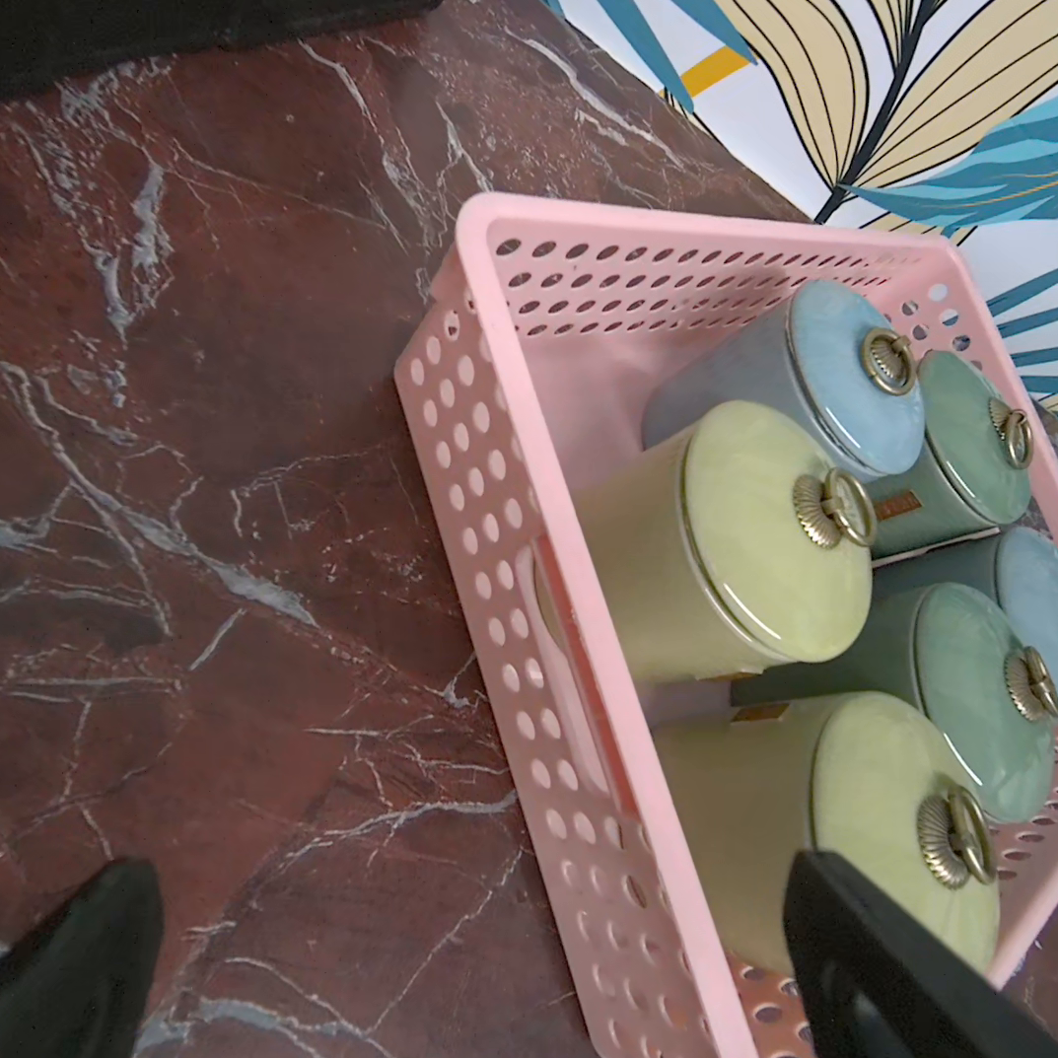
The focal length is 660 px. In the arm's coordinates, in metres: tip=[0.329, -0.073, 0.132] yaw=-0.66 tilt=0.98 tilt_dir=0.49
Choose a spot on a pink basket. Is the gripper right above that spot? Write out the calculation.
Pink basket: pixel (582, 297)
Spot straight below the gripper: (254, 840)
Offset right in the image: about 0.093 m
Offset up in the image: about 0.184 m
Image right, in the arm's axes = (cos(yaw), sin(yaw)) = (cos(-0.66), sin(-0.66)) = (0.790, -0.613)
Image up, in the arm's axes = (-sin(yaw), cos(yaw)) = (0.613, 0.790)
Move = offset right * image right + offset up * image up = 0.093 * (0.790, -0.613) + 0.184 * (0.613, 0.790) = (0.186, 0.088) m
Goal = tip + move = (0.329, -0.073) + (0.186, 0.088) = (0.515, 0.015) m
Distance to move = sqrt(0.186^2 + 0.088^2) = 0.206 m
Lined up (within 0.02 m)? 0.206 >= 0.02, so no
